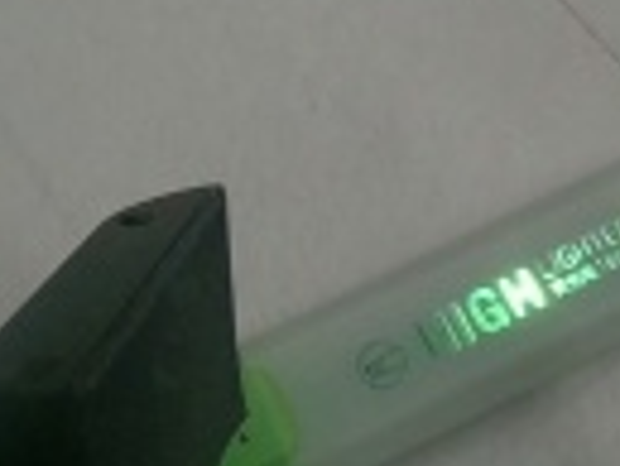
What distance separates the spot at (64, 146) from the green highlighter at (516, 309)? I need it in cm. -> 8.0
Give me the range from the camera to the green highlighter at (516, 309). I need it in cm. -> 14.8
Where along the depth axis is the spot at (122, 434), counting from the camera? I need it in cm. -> 7.7
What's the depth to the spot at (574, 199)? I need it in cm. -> 15.4
